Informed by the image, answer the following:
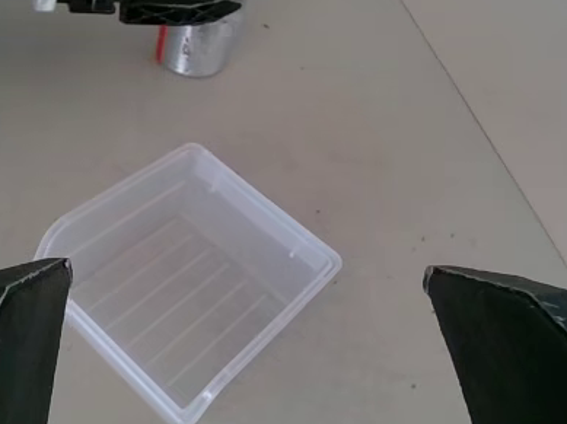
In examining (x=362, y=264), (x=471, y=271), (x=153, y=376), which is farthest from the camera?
(x=362, y=264)

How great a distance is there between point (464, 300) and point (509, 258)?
1.028 ft

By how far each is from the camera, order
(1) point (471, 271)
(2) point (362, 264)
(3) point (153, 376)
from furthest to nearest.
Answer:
1. (2) point (362, 264)
2. (3) point (153, 376)
3. (1) point (471, 271)

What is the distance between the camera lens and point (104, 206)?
0.262 m

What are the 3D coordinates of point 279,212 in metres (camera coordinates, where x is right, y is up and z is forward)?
(-0.003, 0.000, 0.297)

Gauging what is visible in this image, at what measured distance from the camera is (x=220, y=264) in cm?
31.9

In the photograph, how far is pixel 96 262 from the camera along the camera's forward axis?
11.25 inches

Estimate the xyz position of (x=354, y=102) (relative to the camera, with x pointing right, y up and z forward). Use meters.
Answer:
(0.053, 0.082, 0.446)

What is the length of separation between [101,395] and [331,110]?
0.268 metres

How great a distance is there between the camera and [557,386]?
74 mm

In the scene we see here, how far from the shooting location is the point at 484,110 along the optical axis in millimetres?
495

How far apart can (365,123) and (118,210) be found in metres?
0.220

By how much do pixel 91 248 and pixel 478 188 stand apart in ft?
0.909

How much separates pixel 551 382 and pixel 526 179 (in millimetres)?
404

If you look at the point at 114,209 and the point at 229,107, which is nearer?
the point at 114,209

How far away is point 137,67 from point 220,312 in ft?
0.632

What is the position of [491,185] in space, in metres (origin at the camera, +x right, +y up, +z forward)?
(0.147, 0.018, 0.432)

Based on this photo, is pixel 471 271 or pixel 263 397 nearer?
pixel 471 271

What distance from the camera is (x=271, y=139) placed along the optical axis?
391mm

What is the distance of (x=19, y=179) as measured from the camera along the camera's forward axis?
0.305 metres

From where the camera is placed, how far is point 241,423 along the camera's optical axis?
260mm

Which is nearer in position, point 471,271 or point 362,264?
point 471,271

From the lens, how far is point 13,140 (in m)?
0.319
